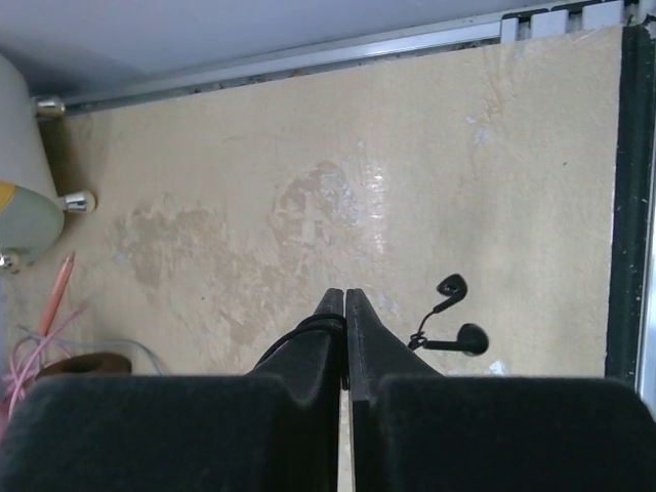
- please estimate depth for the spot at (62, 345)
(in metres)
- 0.528 metres
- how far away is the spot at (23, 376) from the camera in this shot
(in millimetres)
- 553 millimetres
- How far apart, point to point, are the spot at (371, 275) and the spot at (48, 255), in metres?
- 0.424 metres
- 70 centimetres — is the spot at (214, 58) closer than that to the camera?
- yes
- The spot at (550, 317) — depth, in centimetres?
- 26.7 centimetres
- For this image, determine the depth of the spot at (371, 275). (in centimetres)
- 32.9 centimetres
